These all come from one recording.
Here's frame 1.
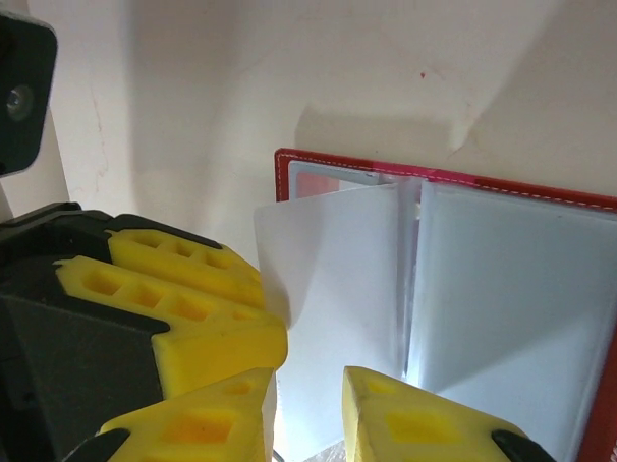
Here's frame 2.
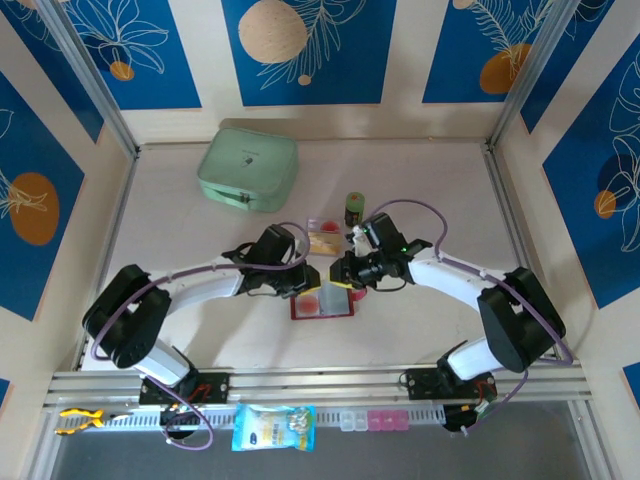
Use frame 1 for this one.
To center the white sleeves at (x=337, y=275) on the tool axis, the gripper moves 0.9 cm right and 0.1 cm up.
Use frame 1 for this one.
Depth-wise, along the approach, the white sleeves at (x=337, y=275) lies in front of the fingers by 4.9 cm.
